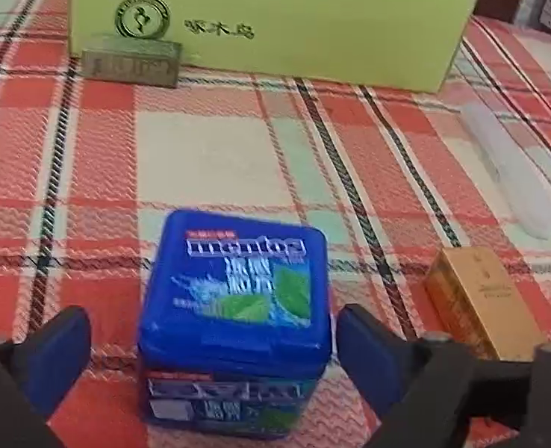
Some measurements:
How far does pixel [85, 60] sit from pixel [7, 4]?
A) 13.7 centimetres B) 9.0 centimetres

A)

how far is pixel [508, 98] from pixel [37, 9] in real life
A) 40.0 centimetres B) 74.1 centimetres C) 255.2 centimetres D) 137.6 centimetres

A)

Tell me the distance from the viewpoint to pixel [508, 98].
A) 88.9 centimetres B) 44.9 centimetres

B)

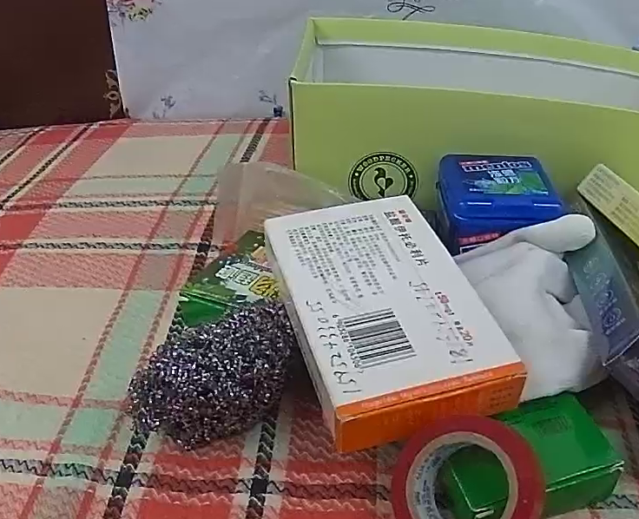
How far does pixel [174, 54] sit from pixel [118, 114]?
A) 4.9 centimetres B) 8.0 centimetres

B)

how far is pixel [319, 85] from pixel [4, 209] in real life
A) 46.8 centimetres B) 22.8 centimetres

B)

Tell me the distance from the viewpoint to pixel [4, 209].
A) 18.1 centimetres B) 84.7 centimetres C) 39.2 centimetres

C)

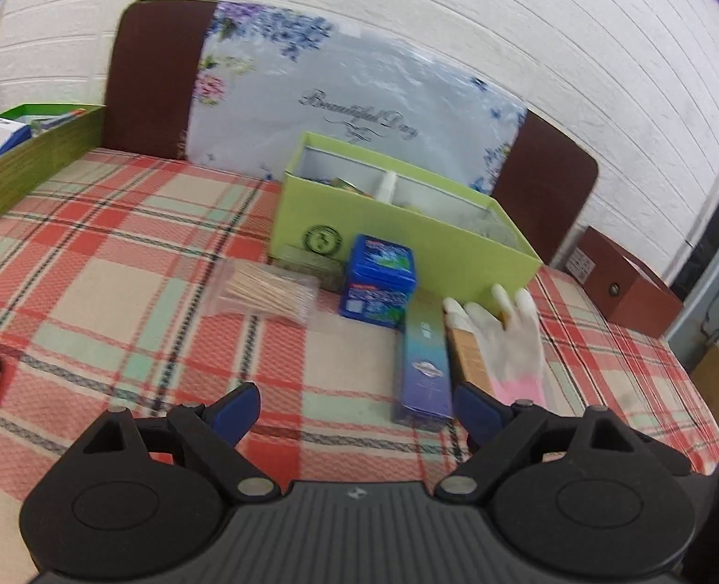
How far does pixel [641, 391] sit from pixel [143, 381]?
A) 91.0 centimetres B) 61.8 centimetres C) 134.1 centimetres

B)

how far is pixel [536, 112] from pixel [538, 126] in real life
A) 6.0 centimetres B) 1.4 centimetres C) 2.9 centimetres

C)

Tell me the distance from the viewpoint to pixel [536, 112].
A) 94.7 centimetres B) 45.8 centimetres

B)

